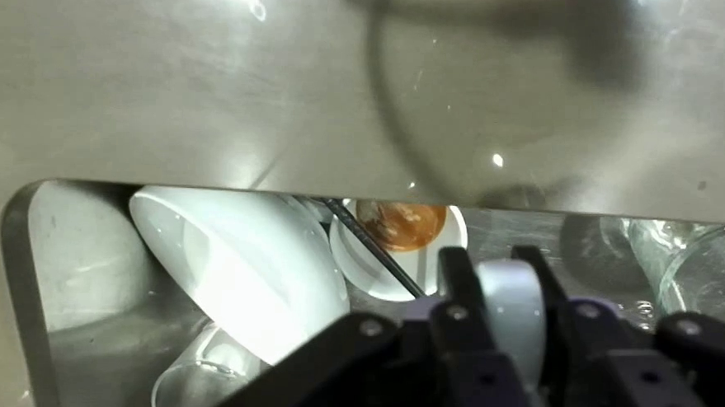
point (x=697, y=192) distance from lens: 24.1 centimetres
point (x=474, y=386) camera range: 9.4 centimetres
point (x=474, y=386) distance from point (x=697, y=192): 19.1 centimetres
